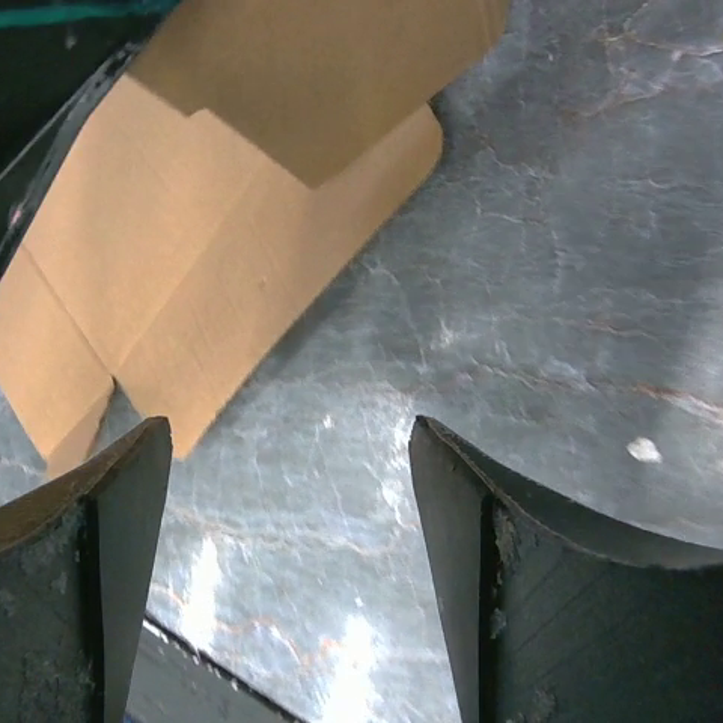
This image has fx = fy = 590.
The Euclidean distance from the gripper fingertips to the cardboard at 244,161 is 0.114 m.
